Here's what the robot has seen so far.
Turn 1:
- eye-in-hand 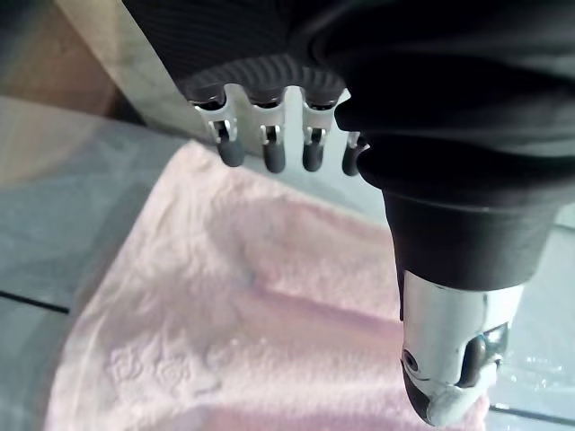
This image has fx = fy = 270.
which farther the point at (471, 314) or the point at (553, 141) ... point at (471, 314)
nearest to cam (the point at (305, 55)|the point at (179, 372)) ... point at (305, 55)
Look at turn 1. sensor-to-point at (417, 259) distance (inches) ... 3.2
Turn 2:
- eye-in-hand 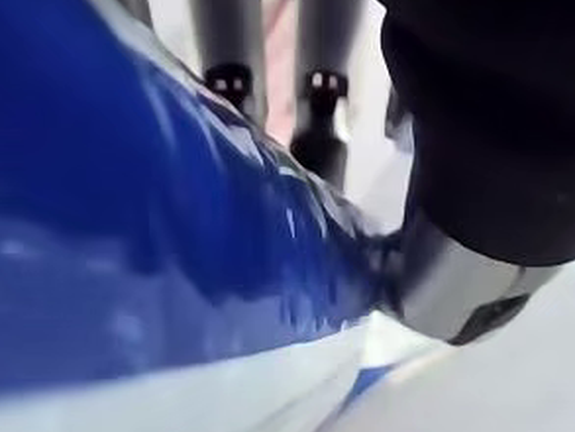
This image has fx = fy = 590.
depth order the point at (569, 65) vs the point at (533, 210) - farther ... point at (533, 210)
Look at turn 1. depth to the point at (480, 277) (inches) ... 2.9
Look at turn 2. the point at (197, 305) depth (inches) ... 2.9
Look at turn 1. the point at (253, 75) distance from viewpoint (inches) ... 3.2
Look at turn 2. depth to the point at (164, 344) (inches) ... 2.7
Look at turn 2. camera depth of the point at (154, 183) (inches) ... 2.7
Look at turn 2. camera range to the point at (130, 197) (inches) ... 2.6
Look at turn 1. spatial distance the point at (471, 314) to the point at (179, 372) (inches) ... 12.1
